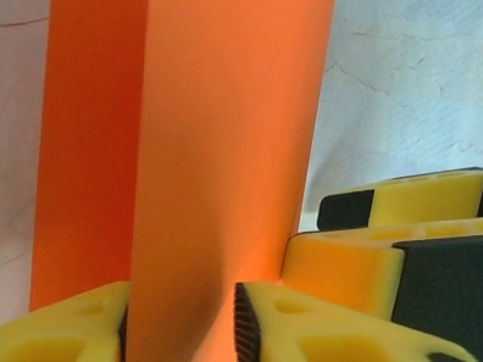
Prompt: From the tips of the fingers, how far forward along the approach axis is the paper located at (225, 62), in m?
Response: 0.018 m

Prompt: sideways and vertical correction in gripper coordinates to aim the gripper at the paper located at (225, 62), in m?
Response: 0.007 m to the right, then 0.043 m up

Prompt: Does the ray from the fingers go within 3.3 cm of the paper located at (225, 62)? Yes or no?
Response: no

